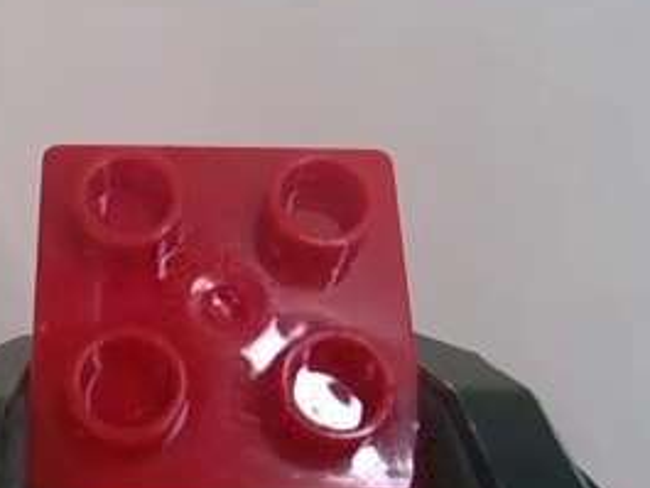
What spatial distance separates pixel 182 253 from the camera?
82 mm

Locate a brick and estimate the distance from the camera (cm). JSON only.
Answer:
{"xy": [229, 322], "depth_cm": 8.0}

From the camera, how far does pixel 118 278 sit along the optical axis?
8.1 centimetres

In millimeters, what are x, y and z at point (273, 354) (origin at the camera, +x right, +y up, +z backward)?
(-4, -9, -80)

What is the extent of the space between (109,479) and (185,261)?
1.9cm

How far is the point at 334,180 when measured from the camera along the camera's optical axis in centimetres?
8.7

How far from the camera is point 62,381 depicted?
0.077m

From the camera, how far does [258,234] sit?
3.31 inches

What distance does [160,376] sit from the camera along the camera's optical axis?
0.077 m

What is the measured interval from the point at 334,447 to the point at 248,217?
0.070 ft

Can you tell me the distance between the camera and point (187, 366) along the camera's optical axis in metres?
0.078

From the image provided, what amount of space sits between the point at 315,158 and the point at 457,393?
24mm

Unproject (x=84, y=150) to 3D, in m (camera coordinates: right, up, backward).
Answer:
(-0.021, 0.008, -0.083)

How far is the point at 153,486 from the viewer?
0.074 metres
